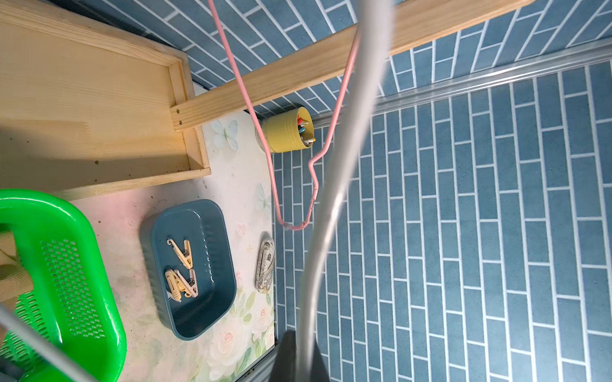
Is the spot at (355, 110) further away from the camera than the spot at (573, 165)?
No.
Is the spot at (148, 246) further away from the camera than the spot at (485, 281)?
No.
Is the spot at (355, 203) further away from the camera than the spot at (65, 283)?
Yes.
